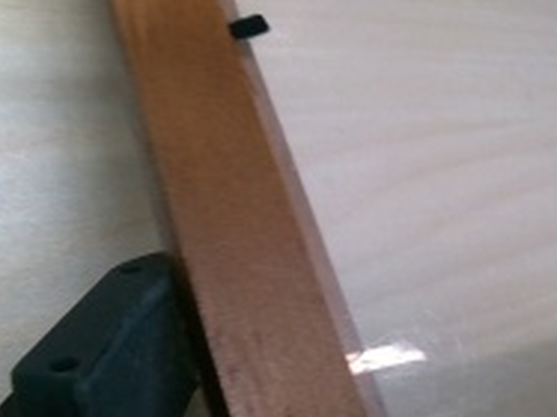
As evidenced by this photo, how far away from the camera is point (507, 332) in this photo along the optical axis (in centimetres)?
14.4

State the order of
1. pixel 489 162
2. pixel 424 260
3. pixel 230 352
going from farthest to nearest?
pixel 489 162 > pixel 424 260 > pixel 230 352

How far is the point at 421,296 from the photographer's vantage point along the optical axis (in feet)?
0.46

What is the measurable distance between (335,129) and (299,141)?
0.034ft

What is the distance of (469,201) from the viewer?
0.15 m

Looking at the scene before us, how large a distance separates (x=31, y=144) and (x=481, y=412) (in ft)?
0.34

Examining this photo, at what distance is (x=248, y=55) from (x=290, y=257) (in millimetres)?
33

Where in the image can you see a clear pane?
(552, 129)

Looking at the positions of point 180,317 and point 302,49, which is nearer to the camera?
point 180,317

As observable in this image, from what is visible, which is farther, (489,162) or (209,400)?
(489,162)

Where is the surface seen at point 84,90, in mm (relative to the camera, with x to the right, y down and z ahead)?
(-36, -22, 128)

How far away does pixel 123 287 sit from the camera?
81 millimetres

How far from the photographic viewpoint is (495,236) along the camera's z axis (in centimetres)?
15.4

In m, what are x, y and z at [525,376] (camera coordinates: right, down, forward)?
(0.057, 0.039, 0.141)

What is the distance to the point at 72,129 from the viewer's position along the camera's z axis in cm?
12.4

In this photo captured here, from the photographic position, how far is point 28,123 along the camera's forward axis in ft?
0.40

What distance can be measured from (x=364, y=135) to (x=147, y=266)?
7.7cm

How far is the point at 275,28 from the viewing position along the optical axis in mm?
152
